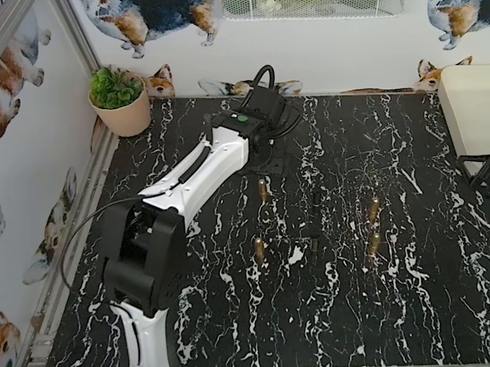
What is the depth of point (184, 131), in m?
1.169
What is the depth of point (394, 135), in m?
1.156
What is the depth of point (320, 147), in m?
1.123
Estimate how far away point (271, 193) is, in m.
1.039
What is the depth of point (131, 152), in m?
1.123
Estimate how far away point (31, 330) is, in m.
0.889
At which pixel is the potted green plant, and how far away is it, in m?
(119, 96), 1.050 m
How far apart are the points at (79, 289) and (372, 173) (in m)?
0.689
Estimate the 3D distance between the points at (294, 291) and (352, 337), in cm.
14.2
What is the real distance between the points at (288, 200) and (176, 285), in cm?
50.7
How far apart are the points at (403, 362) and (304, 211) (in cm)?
36.2
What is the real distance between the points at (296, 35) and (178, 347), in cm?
75.5
